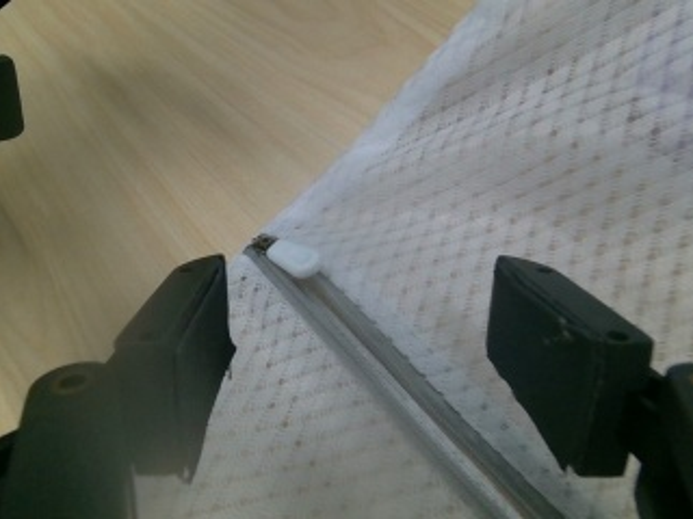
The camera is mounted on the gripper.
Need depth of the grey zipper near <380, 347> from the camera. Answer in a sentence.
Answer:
Seen from the camera, the grey zipper near <380, 347> lies at a depth of 14.4 cm.
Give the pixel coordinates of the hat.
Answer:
I'd need a view that shows the hat, and this one doesn't.
